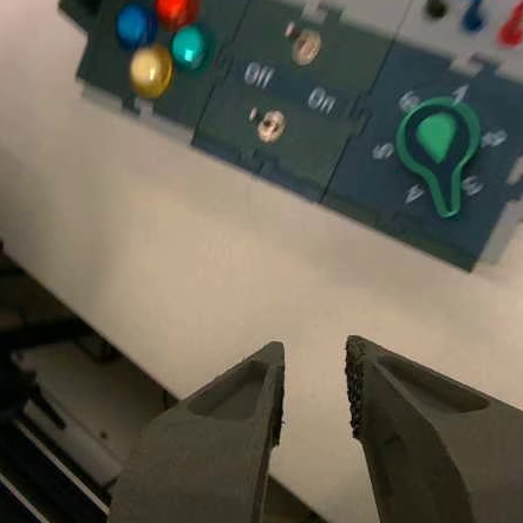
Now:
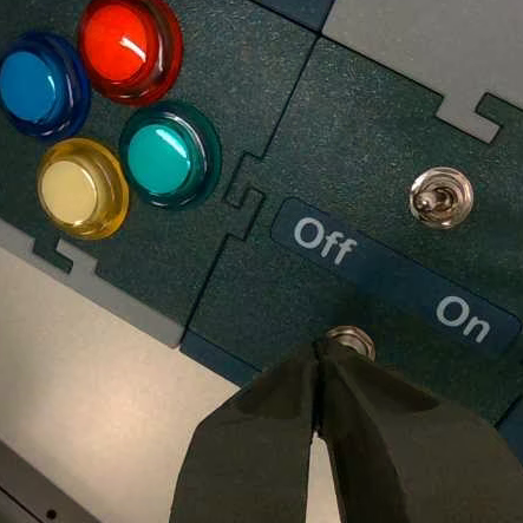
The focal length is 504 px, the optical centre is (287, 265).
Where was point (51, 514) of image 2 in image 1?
[103, 435]
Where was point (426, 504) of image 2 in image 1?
on the gripper
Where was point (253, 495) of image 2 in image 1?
on the gripper
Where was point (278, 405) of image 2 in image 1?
on the gripper
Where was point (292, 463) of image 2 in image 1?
on the gripper
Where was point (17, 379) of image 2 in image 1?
[102, 263]
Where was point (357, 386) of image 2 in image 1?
on the gripper
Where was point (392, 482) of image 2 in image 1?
on the gripper
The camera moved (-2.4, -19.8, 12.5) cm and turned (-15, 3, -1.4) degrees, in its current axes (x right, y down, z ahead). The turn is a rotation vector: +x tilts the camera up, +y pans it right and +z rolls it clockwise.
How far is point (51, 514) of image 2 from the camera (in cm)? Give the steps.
Match in image 1: (103, 435)
Lens distortion: small
Without the rotation = (103, 435) rotated by (15, -3, 1.4) degrees = (80, 294)
Shift in y = 294 - 514 = -220 px
Pixels from centre = 294 - 265 = 29 px
Depth = (focal length · move down - pixels from centre · move ahead) / shift = (504 · (-19.8) - 29 · 12.5) / (-220) = (-9979.2 - 362.5) / (-220) = -10341.7 / (-220) = 47.0 cm
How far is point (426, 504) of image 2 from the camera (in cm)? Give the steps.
Match in image 1: it moves with the camera, so can't triangulate
Depth by eye ≈ 6.9 cm
